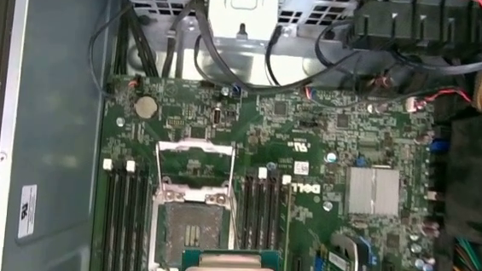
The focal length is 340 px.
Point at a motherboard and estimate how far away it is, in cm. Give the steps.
Pixel: (208, 168)
Opposite edges: (95, 199), (428, 218)
Size in pixels = sqrt((428 - 95)^2 + (218 - 199)^2) = 334 px
Actual size ≈ 30.4 cm
Depth = focal length * actual size / size in pixels = 340 * 30.4 / 334 = 30.9 cm
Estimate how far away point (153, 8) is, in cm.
31.1
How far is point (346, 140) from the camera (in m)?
0.310
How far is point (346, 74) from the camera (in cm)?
32.2
